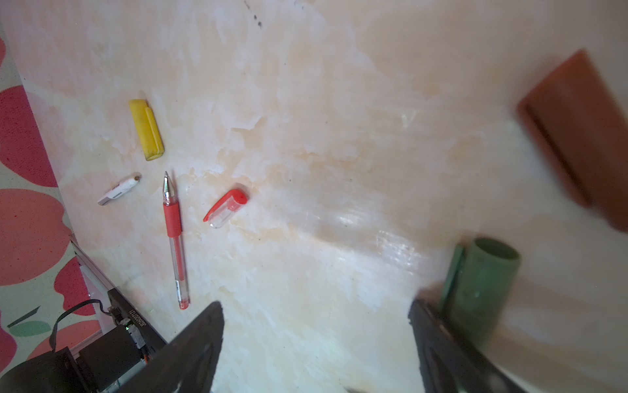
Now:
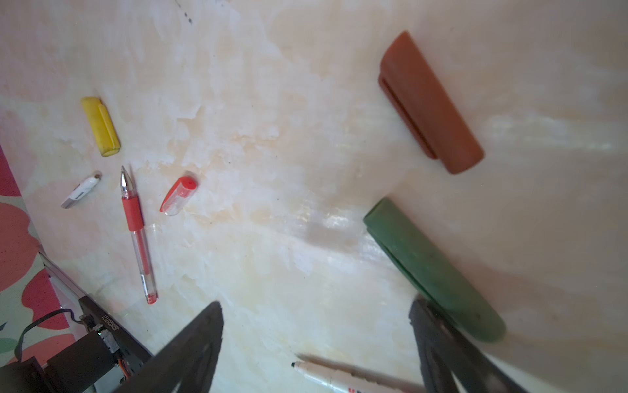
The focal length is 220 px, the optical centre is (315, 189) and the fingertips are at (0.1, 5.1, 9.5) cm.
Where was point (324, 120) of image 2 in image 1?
[422, 145]
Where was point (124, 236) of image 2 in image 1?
[159, 239]
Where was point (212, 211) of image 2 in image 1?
[262, 228]
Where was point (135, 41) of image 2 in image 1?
[192, 43]
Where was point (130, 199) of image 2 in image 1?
[170, 205]
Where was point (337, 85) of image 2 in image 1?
[447, 107]
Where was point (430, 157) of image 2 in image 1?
[580, 204]
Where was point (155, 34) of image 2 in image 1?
[215, 37]
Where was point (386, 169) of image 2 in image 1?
[503, 210]
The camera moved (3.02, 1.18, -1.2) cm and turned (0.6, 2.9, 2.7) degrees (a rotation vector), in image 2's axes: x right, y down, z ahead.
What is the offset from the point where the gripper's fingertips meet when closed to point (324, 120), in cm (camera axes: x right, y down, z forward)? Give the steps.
Same point in image 1: (422, 145)
Lens distortion: small
Without the rotation = (422, 145) rotated by (-0.6, -2.9, -2.7) degrees = (406, 144)
Disparity in x = 406 - 324 = 82 px
Pixels from centre = 406 - 315 = 91 px
Depth = (focal length * move right - pixels from centre * move ahead) / disparity = (220 * 3.02 - 91 * (-1.2)) / 82 = (664.4 - (-109.2)) / 82 = 773.6 / 82 = 9.4 cm
Right of the camera ≈ 0.4 cm
Down from the camera ≈ -2.8 cm
Offset = (right, down, depth) - fingertips = (0.4, -2.8, 9.4) - (0.1, 5.1, 9.5) = (0.3, -7.9, -0.1) cm
Would closing now pinch that exact spot? no
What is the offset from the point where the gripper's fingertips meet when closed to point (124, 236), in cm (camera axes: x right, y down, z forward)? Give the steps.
Same point in image 1: (159, 239)
Lens distortion: small
Without the rotation = (159, 239) rotated by (-0.6, -2.9, -2.7) degrees = (144, 251)
Disparity in x = 144 - 124 = 20 px
Pixels from centre = 144 - 315 = -171 px
Depth = (focal length * move right - pixels from centre * move ahead) / disparity = (220 * 3.02 - (-171) * (-1.2)) / 20 = (664.4 - 205.2) / 20 = 459.2 / 20 = 23.0 cm
Right of the camera ≈ -20.1 cm
Down from the camera ≈ 4.6 cm
Offset = (right, down, depth) - fingertips = (-20.1, 4.6, 23.0) - (0.1, 5.1, 9.5) = (-20.2, -0.5, 13.5) cm
Would closing now pinch that exact spot? no
